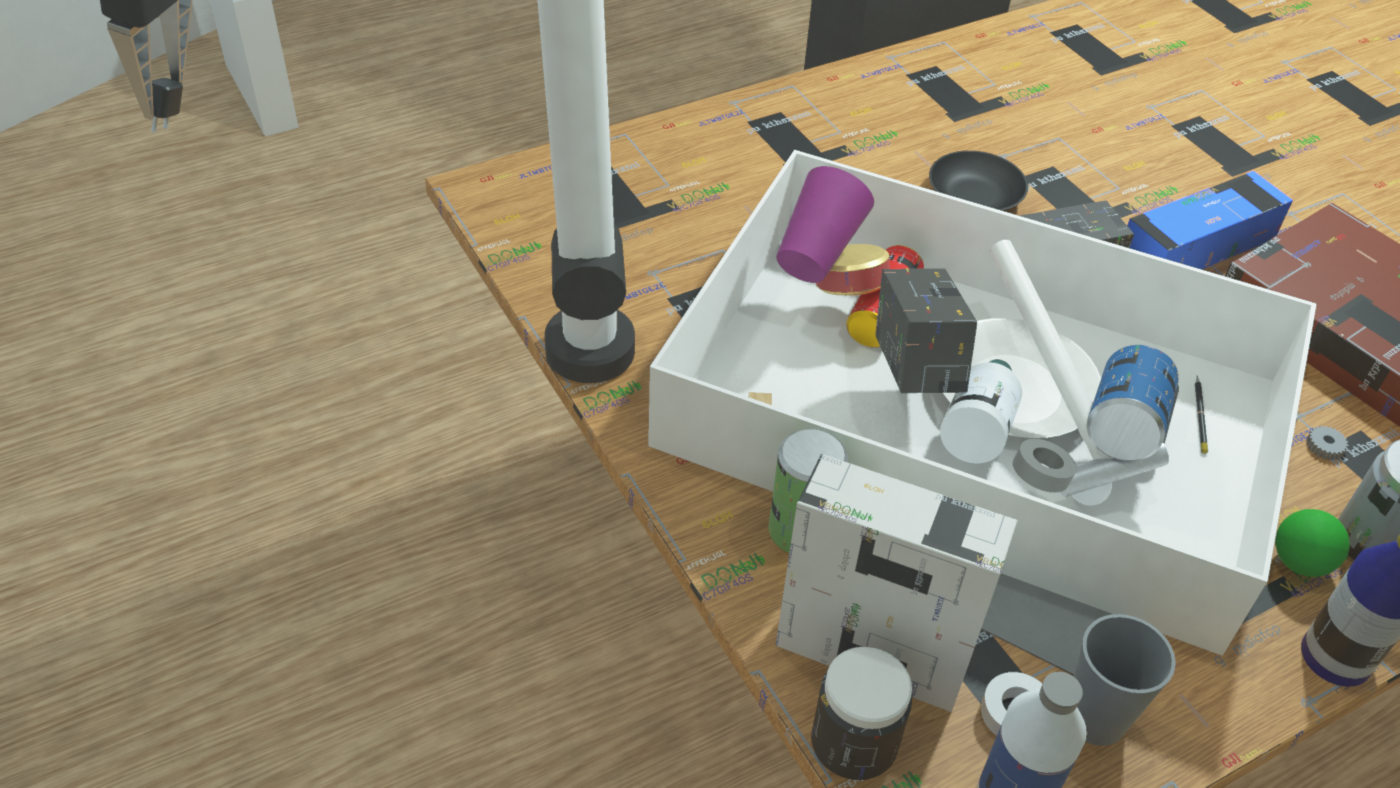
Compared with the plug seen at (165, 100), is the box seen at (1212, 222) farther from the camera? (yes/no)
yes

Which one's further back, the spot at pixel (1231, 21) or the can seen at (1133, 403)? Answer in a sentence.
Of the spot at pixel (1231, 21) and the can seen at (1133, 403), the one sitting further away is the spot at pixel (1231, 21).

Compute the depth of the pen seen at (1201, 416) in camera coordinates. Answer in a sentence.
The camera sees the pen seen at (1201, 416) at a depth of 146 cm.

